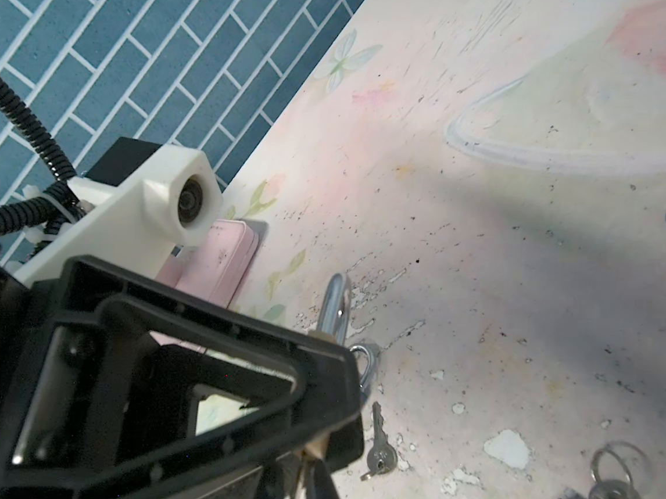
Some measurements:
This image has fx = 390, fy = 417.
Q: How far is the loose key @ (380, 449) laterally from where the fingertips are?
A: right by 2.4 in
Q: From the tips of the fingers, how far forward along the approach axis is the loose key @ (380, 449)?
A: 4.5 in
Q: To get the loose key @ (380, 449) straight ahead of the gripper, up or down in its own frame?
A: down
